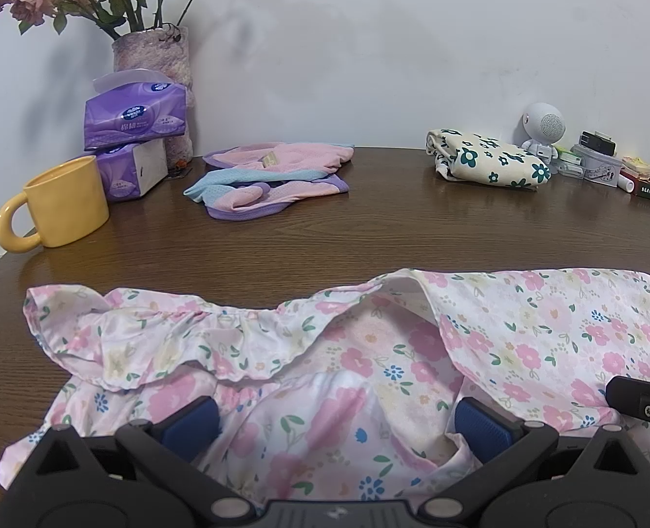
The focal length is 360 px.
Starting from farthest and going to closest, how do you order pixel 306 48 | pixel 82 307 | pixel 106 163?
1. pixel 306 48
2. pixel 106 163
3. pixel 82 307

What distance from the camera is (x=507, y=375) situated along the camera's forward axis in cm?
15.1

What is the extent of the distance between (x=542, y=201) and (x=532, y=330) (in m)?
0.312

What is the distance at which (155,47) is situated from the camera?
0.425 m

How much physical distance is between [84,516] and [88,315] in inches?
5.74

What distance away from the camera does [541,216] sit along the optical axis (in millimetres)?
365

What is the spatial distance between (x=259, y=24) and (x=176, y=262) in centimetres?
48.2

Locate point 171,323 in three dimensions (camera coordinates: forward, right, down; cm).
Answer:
(16.9, -7.7, 2.8)

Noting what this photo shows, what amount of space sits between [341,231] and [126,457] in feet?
0.845

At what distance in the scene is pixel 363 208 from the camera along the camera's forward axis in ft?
1.176

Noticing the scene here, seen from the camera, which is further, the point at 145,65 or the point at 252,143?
the point at 252,143

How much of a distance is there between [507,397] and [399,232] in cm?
19.6

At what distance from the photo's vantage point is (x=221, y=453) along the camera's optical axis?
0.395 feet

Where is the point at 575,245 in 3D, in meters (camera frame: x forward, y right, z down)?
(0.306, 0.254, -0.028)

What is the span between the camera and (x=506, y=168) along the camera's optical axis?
42.0 centimetres

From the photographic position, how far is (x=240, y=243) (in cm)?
29.7

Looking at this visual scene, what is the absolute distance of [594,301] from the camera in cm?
19.2

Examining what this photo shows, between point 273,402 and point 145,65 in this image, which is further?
point 145,65

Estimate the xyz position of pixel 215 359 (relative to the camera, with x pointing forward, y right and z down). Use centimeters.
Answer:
(14.9, -4.8, 4.0)

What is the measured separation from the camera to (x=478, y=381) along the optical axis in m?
0.142

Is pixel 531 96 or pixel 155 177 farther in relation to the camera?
pixel 531 96

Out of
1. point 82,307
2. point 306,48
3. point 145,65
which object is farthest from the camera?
point 306,48

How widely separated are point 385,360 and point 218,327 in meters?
0.085
